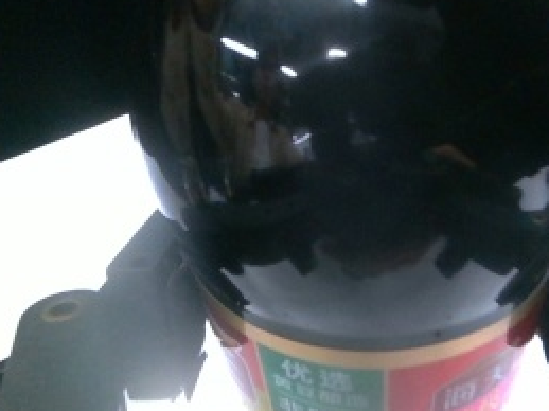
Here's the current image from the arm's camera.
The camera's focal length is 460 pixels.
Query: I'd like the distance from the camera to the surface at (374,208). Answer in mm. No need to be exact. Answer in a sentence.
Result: The image puts the surface at (374,208) at a depth of 47 millimeters.
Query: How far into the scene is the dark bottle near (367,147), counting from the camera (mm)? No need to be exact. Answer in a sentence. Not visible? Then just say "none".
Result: The estimated depth of the dark bottle near (367,147) from the camera is 44 millimeters.
